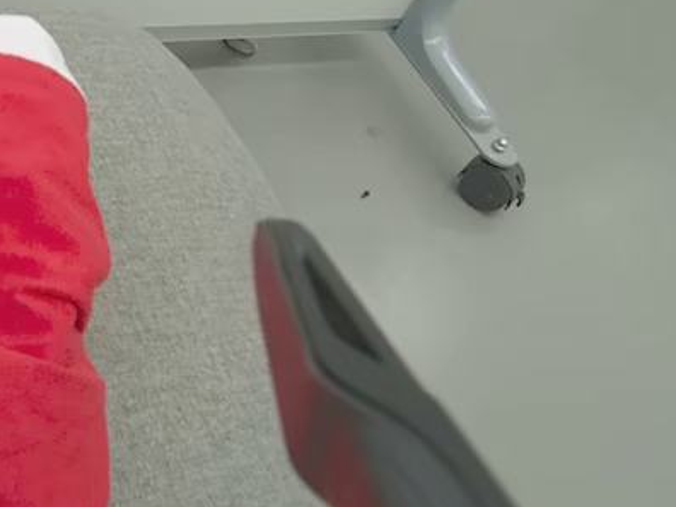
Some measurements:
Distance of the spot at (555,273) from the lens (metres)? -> Maybe 0.912 metres.
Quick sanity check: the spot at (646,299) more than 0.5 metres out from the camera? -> yes
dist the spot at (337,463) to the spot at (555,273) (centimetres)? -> I get 84.7 centimetres.
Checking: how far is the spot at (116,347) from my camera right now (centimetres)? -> Approximately 22.3 centimetres.
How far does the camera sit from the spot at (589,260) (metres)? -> 0.943 metres or so.
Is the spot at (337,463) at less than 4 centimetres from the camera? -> no
